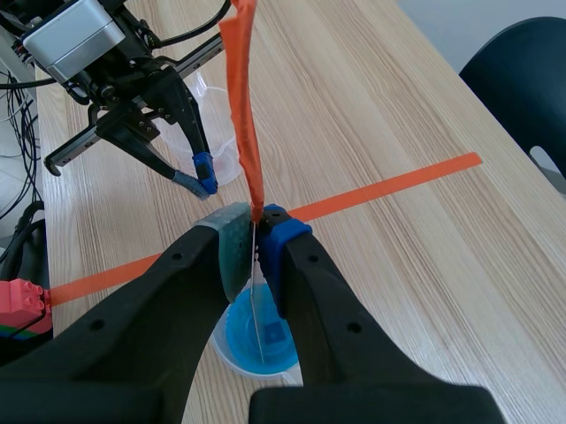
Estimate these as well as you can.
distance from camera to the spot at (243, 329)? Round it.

34 centimetres.

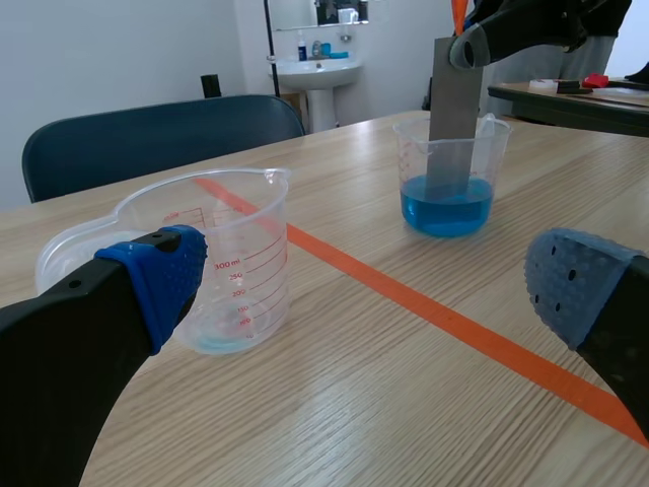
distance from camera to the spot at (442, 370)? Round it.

21 centimetres.

